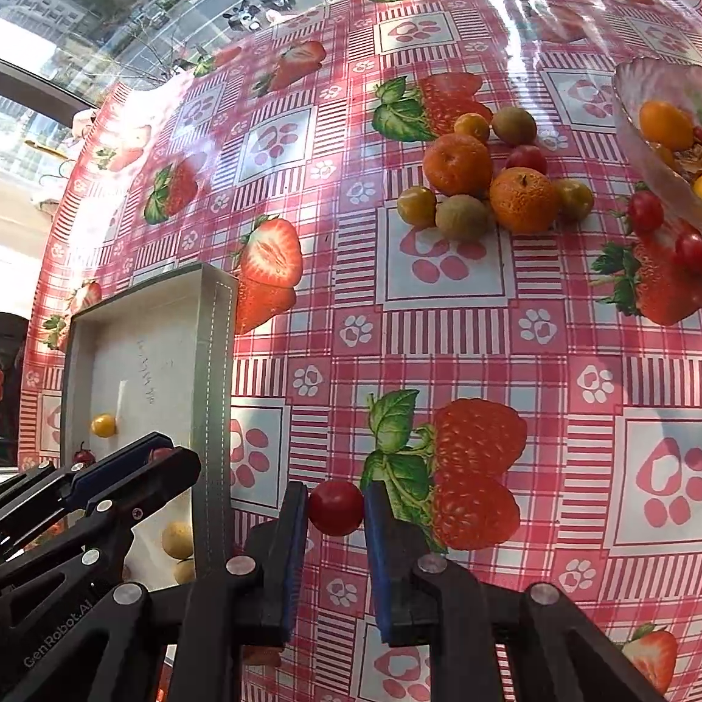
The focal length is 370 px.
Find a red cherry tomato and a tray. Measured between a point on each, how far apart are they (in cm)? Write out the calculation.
Red cherry tomato: at (334, 501), depth ~ 12.0 cm
Tray: at (148, 353), depth ~ 28.3 cm
Gap across the image ~ 17.0 cm
Depth gap = 28.3 - 12.0 = 16.3 cm
Straight-line distance = sqrt(gap across the image**2 + depth gap**2) = sqrt(17.0**2 + 16.3**2) = 23.6 cm
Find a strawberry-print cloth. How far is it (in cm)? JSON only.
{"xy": [510, 323], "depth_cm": 17.1}
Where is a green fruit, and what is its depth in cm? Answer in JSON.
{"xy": [513, 125], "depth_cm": 15.3}
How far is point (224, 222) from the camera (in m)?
0.268
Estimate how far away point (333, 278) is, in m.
0.218
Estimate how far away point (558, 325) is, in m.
0.159
